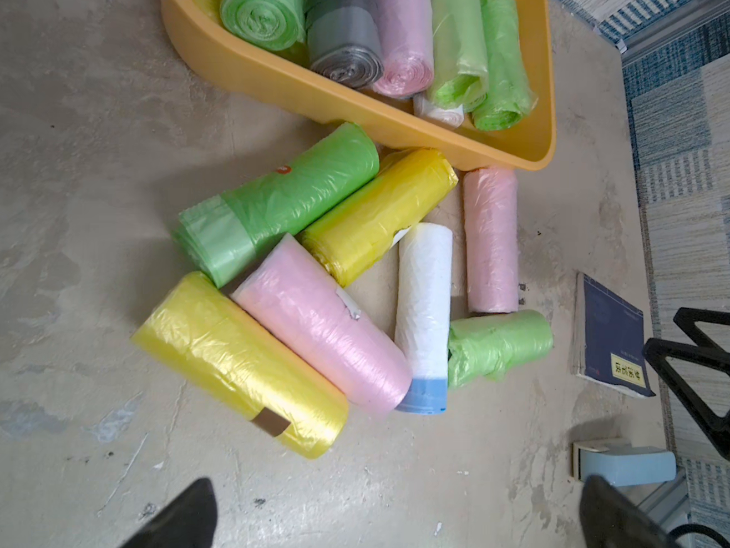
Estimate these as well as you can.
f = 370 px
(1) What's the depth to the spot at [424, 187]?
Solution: approximately 29.5 centimeters
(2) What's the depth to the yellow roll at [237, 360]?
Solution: approximately 21.4 centimeters
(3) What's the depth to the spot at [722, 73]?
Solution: approximately 55.6 centimeters
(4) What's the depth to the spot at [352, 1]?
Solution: approximately 23.3 centimeters
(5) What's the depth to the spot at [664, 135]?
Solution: approximately 62.6 centimeters
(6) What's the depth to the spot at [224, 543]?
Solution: approximately 23.9 centimeters
